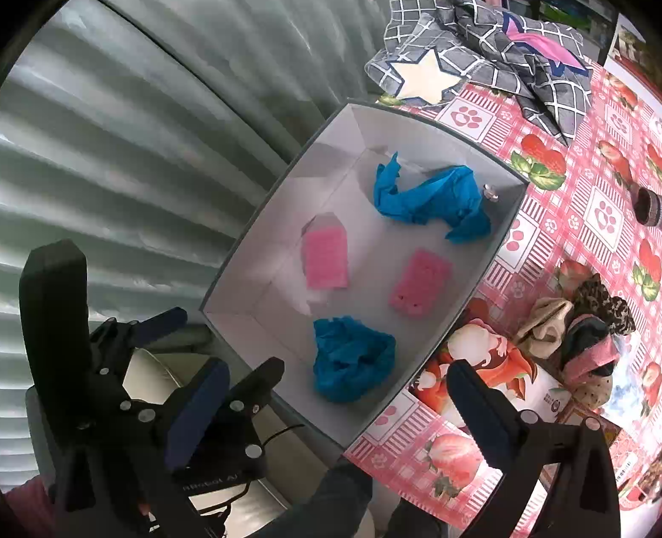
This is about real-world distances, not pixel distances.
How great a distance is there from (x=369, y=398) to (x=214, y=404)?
0.206m

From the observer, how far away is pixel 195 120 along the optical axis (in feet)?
1.583

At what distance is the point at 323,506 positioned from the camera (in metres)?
0.300

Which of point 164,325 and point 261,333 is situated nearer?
point 164,325

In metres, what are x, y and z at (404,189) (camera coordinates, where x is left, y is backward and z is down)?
(-0.087, -0.293, -0.095)

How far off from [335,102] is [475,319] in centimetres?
88.8

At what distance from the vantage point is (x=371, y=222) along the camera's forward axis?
301 mm

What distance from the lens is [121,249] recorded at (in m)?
0.515

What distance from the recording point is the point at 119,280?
541 millimetres

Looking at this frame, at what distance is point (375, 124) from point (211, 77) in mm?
471

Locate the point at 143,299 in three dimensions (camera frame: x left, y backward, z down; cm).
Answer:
(56.7, -63.7, 8.3)

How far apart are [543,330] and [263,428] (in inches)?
29.84

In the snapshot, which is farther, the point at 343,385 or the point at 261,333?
the point at 261,333

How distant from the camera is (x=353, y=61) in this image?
72.0cm

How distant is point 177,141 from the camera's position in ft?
1.584

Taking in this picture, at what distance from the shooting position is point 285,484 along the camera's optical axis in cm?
50.9

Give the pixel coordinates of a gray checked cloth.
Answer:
(495, 50)
